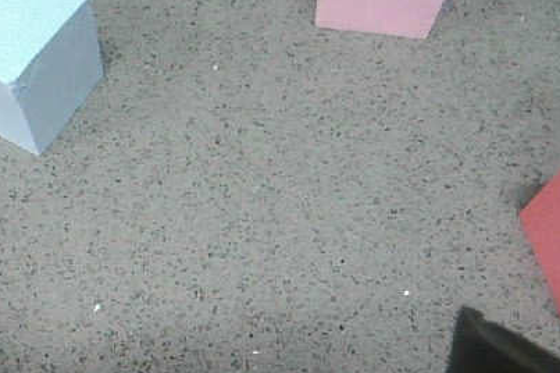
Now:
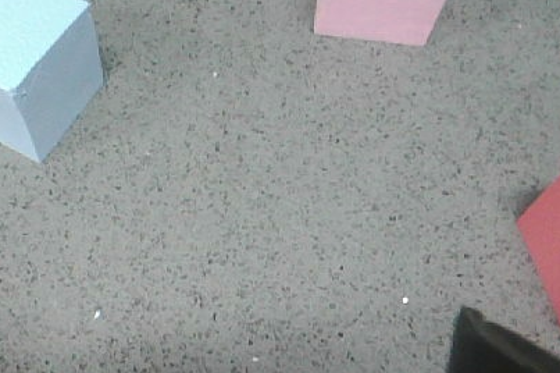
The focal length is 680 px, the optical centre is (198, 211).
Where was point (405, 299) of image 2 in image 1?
[406, 293]
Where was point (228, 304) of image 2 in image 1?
[229, 297]
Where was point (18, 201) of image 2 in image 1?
[18, 194]
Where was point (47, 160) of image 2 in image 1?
[47, 153]
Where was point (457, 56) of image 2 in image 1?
[459, 49]
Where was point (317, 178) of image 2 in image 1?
[318, 171]
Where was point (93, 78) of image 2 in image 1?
[93, 71]
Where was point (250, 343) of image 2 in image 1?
[251, 335]
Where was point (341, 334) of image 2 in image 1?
[342, 327]
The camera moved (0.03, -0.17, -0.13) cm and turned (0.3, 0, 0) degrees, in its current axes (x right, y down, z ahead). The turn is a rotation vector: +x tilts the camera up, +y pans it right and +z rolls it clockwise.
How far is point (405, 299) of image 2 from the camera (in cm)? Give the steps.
Match in image 1: (406, 293)
Lens distortion: small
With the camera's turn undone = (406, 293) rotated by (-0.3, 0, 0) degrees = (406, 297)
Disparity in y = 297 - 299 = -2 px, too small to triangulate
Estimated depth: about 31.7 cm
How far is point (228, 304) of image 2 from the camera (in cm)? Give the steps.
Match in image 1: (229, 297)
Lens distortion: small
With the camera's turn undone = (229, 297) rotated by (-0.3, 0, 0) degrees = (229, 301)
Disparity in y = 301 - 304 = -3 px, too small to triangulate
Estimated depth: about 31.5 cm
